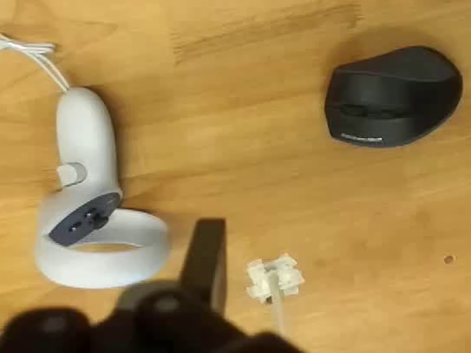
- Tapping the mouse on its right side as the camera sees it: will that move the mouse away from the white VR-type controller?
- no
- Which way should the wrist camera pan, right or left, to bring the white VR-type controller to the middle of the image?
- left
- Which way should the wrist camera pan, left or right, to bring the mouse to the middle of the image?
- right
